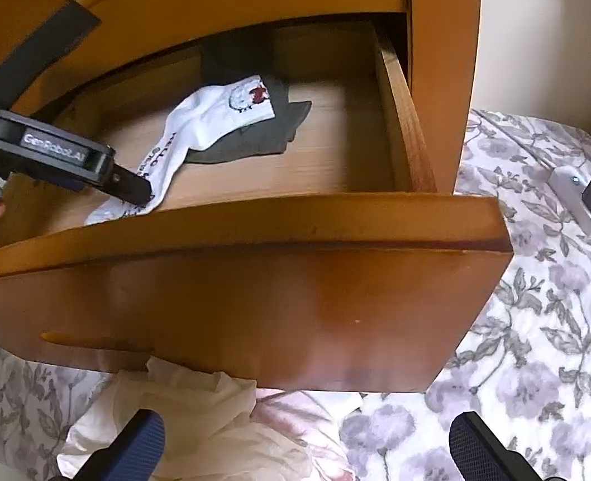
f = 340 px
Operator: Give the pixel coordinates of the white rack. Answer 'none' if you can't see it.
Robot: none
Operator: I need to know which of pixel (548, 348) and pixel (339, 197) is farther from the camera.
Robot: Pixel (548, 348) is the more distant one.
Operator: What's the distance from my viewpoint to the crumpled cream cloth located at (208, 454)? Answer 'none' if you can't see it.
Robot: Its depth is about 14.4 centimeters.
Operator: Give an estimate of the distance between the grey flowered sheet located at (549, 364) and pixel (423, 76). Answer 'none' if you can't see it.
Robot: They're about 30.5 centimeters apart.
